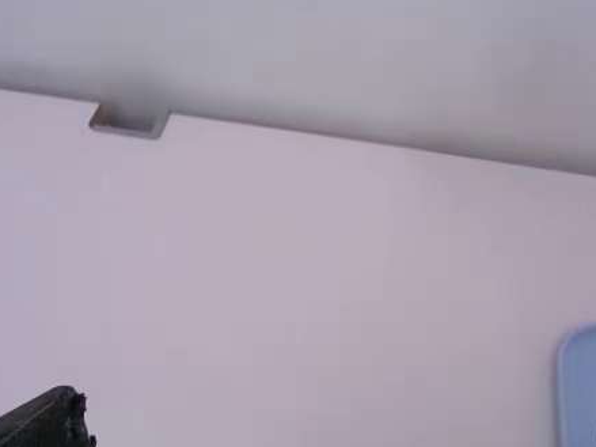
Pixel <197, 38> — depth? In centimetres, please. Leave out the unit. 43.5
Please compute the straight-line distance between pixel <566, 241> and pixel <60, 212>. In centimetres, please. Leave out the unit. 39.1
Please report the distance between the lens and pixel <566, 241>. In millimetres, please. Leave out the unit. 396
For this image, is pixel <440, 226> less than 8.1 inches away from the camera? no
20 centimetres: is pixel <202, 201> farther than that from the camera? yes
